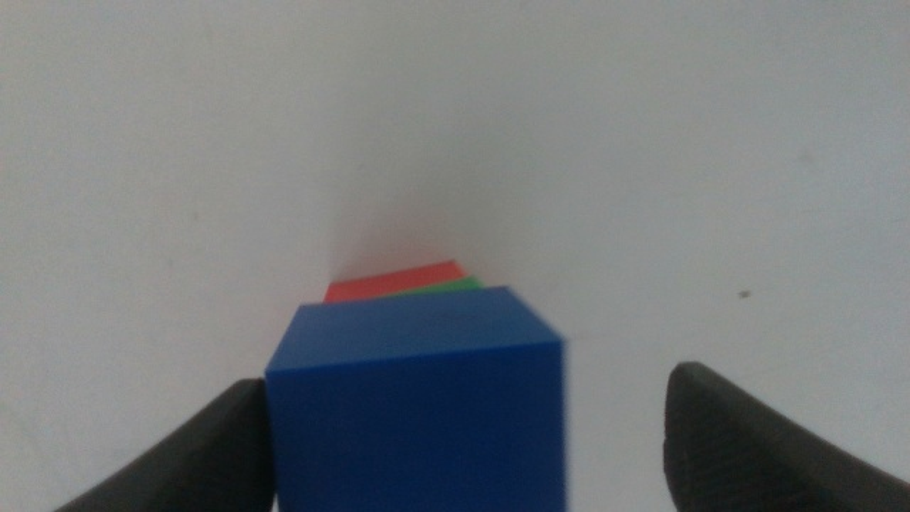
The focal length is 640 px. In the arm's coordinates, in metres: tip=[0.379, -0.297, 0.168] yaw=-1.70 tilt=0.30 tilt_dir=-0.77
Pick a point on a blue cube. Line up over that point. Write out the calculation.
Blue cube: at (420, 406)
Spot straight below the gripper: (469, 411)
Gap right in the picture ≈ -0.009 m
Gap up in the picture ≈ 0.002 m
Picture right, in the arm's axes = (cos(yaw), sin(yaw)) = (cos(-1.70), sin(-1.70)) = (-0.129, -0.992)
Picture up, in the arm's axes = (-sin(yaw), cos(yaw)) = (0.992, -0.129)
Move = gap right × picture right + gap up × picture up = -0.009 × (-0.129, -0.992) + 0.002 × (0.992, -0.129) = (0.003, 0.009) m
New position = tip + move = (0.379, -0.297) + (0.003, 0.009) = (0.382, -0.288) m
Distance to move = √(0.003² + 0.009²) = 0.009 m
Lined up before the move (within 0.02 m)? 0.009 < 0.02, so yes
